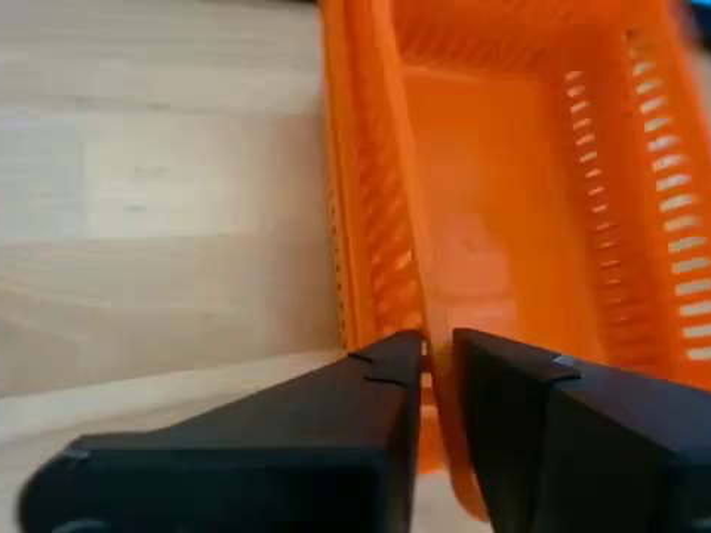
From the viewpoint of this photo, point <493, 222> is 18.5 cm away.
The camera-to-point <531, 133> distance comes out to 19.8 cm.
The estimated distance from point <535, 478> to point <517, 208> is 14.9 cm.
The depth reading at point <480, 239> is 18.3 cm.
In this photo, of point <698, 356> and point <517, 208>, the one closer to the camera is point <698, 356>.
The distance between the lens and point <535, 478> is 5.5 cm.
